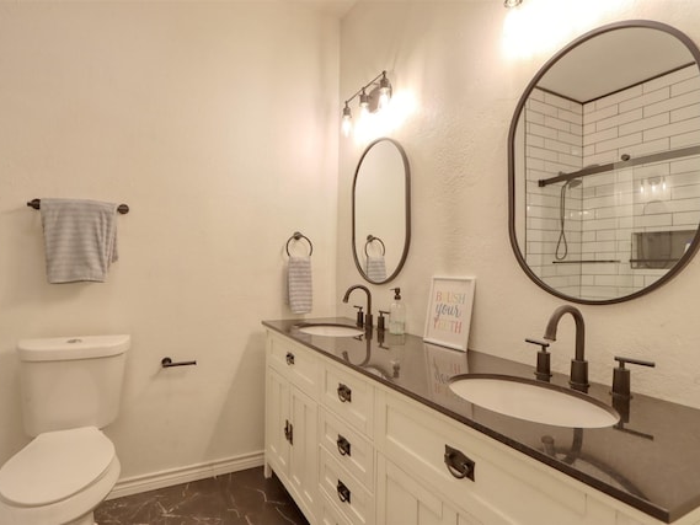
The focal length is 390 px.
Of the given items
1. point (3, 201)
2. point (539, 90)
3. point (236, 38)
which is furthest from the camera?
point (236, 38)

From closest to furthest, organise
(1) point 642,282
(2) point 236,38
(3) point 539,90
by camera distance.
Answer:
1. (1) point 642,282
2. (3) point 539,90
3. (2) point 236,38

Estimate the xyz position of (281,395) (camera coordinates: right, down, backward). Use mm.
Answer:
(-338, 649, -1877)

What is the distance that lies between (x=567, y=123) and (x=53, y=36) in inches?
86.1

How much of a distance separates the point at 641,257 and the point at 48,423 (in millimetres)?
2174

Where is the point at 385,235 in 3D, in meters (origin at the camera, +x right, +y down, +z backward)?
(0.18, -0.14, -1.98)

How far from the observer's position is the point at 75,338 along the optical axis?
1685 mm

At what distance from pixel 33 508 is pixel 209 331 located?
3.38ft

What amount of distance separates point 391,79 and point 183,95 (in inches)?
42.9

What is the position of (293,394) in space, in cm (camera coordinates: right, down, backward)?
(-25, 59, -172)

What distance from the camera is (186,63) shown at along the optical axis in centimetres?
202

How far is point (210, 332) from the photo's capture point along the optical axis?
6.81 feet

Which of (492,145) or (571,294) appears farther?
(492,145)

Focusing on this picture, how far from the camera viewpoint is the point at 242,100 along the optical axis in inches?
85.1

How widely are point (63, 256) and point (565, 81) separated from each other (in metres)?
2.02

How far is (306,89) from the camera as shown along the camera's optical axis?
7.69 feet

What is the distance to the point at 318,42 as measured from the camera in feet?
7.80

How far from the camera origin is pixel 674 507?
529 mm

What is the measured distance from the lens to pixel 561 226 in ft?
3.94

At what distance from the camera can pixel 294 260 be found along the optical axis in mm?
2226

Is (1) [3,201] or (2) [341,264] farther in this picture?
(2) [341,264]

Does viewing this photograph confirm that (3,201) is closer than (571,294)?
No

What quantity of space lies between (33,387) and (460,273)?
5.91ft
